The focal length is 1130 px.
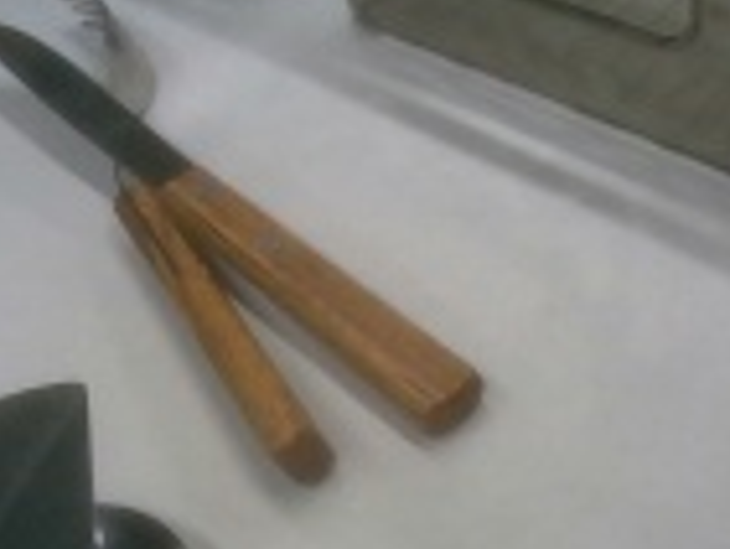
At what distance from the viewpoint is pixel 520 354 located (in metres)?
0.24

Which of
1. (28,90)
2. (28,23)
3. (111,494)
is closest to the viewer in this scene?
(111,494)

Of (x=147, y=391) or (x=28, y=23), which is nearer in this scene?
(x=147, y=391)

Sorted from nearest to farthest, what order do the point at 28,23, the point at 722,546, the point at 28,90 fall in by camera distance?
the point at 722,546 < the point at 28,90 < the point at 28,23

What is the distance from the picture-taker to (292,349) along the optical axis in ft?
0.82

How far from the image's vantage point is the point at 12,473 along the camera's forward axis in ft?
0.27

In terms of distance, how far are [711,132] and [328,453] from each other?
11.4cm

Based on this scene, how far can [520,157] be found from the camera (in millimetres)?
284

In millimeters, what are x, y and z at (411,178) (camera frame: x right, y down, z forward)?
(11, -23, 285)

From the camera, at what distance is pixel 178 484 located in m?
0.23

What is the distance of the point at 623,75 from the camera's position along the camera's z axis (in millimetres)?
266

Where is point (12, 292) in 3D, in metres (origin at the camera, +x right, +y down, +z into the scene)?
(-0.089, 0.005, 0.282)

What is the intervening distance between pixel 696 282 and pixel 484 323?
0.05 meters

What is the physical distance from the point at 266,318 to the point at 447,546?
74 mm

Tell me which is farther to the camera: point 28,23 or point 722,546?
point 28,23

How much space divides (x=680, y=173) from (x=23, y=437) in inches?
8.34

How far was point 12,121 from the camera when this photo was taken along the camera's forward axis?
333 millimetres

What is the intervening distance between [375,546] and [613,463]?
1.92 inches

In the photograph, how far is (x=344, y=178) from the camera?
289mm

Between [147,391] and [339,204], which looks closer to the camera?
[147,391]

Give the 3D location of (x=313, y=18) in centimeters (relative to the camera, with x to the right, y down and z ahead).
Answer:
(-1.6, -7.5, 34.1)

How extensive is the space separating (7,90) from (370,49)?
11.1 cm

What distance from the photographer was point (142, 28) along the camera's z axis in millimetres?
356
